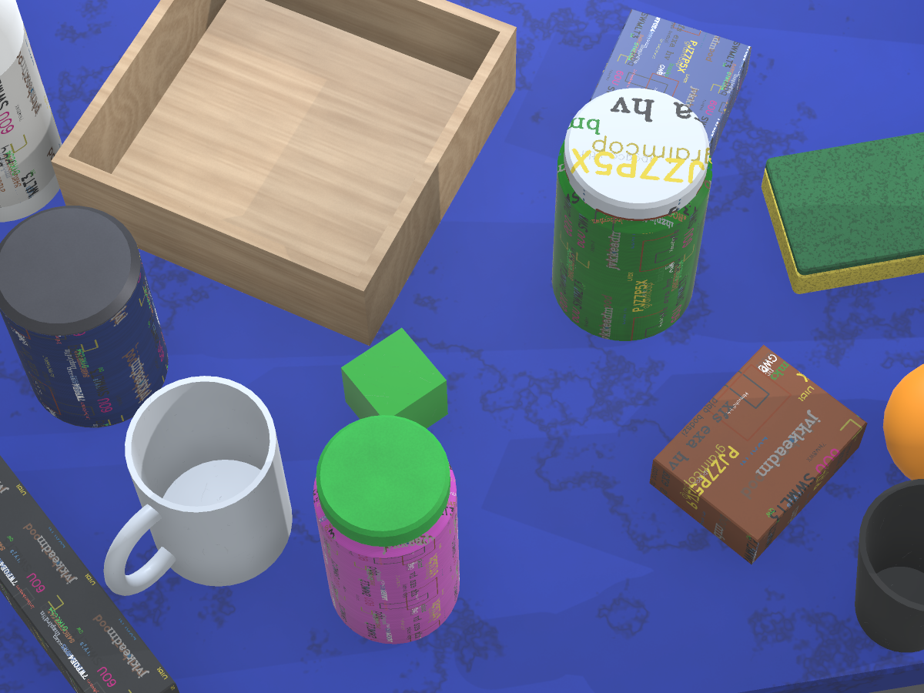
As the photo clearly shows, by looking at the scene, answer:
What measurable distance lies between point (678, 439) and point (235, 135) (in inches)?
12.51

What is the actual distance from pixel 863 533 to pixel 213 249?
37.4cm

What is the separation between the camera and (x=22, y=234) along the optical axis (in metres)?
1.044

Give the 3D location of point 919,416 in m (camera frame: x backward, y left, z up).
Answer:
(-1.049, -0.228, -0.035)

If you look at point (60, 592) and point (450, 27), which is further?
point (450, 27)

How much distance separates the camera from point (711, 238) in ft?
3.826

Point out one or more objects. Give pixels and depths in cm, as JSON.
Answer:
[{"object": "mug", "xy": [199, 467], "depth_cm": 109.9}, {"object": "block", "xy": [396, 383], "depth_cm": 108.2}]

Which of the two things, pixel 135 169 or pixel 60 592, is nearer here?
pixel 60 592

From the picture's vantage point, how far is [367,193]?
1.179 meters

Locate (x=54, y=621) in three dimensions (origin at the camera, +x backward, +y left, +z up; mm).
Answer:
(-1016, 197, -132)

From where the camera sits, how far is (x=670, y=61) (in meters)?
1.191

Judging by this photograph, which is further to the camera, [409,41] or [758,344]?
[409,41]

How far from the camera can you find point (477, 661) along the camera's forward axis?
105.1 centimetres

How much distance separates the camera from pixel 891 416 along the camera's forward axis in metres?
1.065

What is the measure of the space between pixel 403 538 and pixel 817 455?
0.244 m

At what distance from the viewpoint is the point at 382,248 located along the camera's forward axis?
1097mm

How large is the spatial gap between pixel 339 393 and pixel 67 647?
205mm

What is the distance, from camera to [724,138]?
1.197m
